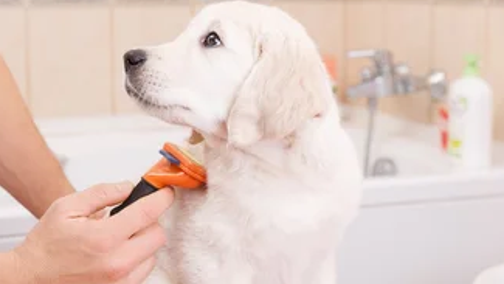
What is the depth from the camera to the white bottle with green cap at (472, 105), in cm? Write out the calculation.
Edges: (469, 56), (469, 169)
Actual size across the view: about 24.2 cm
Size in pixels = 169 - 56 = 113 px
Focal length: about 1010 px
Distance = focal length * actual size / size in pixels = 1010 * 24.2 / 113 = 216.3 cm
